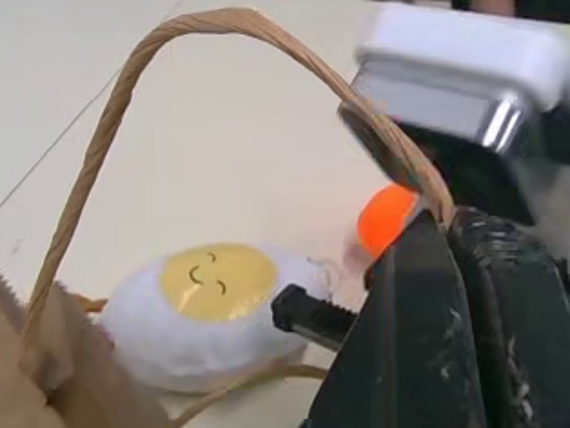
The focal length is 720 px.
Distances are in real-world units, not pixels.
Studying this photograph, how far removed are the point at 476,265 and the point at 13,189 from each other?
40.0 centimetres

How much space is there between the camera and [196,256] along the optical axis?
1.024 ft

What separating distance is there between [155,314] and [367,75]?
0.172 meters

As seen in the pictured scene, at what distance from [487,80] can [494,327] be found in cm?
8.4

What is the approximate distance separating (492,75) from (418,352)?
0.292 feet

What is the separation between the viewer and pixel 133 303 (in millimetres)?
299

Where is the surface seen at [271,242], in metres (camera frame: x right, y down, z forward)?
(-0.006, 0.015, 0.391)

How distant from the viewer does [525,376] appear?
0.197ft

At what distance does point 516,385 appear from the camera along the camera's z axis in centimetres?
6.0

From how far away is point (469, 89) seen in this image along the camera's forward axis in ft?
0.460

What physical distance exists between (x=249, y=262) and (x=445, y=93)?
0.181 m

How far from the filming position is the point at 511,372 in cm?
6.1

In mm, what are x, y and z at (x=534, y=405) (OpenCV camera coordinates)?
(21, 16, 58)

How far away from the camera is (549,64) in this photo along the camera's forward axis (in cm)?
14.1

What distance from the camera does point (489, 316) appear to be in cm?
6.8

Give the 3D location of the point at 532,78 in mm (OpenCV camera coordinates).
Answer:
(50, -27, 138)

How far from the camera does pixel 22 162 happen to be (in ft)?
1.496
